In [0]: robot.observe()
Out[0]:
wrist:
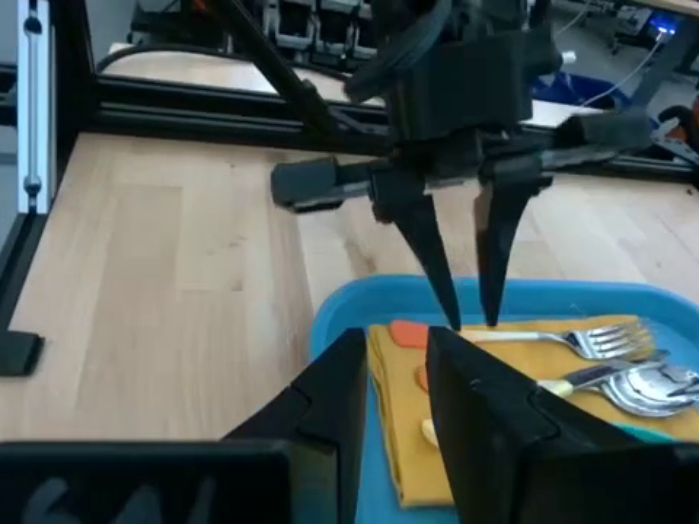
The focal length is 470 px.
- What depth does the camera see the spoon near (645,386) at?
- 326 mm
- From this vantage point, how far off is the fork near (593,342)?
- 351 mm
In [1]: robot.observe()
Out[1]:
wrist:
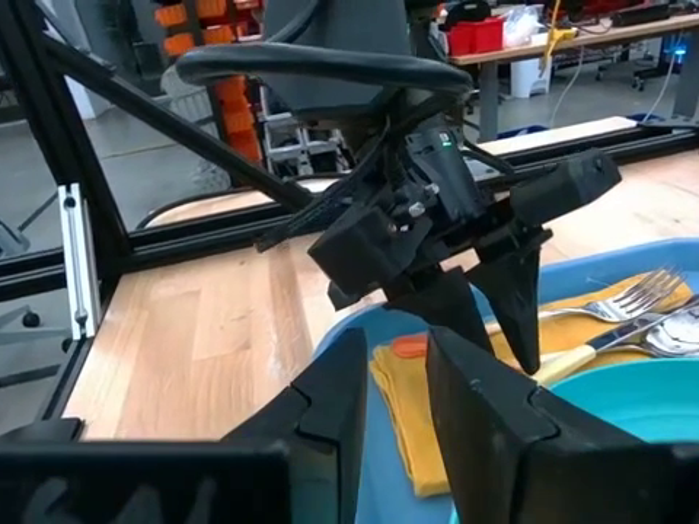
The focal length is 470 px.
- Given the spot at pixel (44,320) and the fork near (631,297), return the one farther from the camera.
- the spot at pixel (44,320)
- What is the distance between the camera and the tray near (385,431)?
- 276 mm
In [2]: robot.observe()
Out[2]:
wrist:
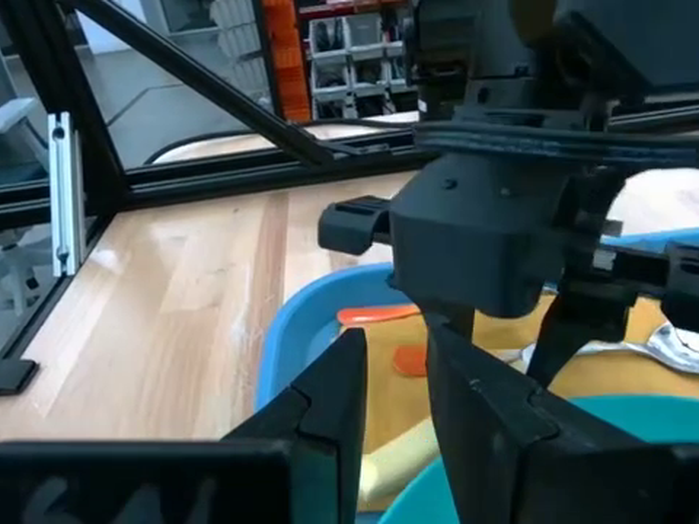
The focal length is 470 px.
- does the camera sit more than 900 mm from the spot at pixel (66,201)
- no
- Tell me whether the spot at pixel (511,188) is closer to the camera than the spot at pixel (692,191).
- yes
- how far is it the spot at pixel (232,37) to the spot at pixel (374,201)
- 2305 mm
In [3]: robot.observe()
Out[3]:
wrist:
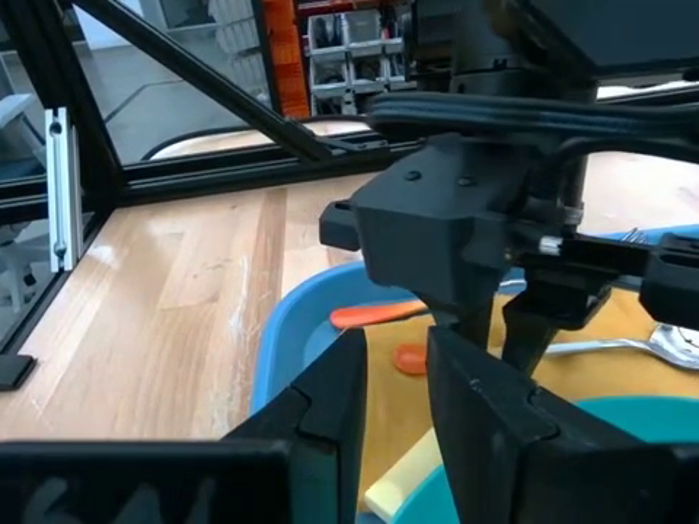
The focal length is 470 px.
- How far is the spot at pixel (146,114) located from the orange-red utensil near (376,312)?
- 3482 mm
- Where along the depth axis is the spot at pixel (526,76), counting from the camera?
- 158 mm
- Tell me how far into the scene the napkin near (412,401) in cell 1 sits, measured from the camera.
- 282 mm
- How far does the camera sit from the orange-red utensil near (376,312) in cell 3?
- 295 mm
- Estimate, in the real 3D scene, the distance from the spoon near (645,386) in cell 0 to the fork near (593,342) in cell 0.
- 44 mm
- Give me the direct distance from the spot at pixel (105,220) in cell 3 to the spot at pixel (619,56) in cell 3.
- 475 mm
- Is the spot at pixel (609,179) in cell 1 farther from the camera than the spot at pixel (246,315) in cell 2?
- no
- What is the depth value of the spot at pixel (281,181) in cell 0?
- 221 mm
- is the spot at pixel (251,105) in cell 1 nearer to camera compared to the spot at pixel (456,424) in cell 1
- no
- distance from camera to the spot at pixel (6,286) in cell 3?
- 1872 mm
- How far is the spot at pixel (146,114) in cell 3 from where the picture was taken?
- 3281 mm
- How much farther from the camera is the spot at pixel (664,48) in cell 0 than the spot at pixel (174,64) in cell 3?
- 2211 mm
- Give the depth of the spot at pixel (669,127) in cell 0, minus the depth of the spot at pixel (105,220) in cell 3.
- 1944 mm
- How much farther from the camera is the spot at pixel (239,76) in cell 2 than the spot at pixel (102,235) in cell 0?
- 2051 mm
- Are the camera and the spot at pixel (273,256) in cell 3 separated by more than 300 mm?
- yes
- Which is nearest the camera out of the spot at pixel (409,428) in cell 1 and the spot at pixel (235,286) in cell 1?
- the spot at pixel (409,428) in cell 1
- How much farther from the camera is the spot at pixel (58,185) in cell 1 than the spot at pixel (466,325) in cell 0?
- 108 mm
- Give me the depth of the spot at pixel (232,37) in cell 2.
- 2222 mm
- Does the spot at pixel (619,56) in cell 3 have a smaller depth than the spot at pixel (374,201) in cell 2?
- yes
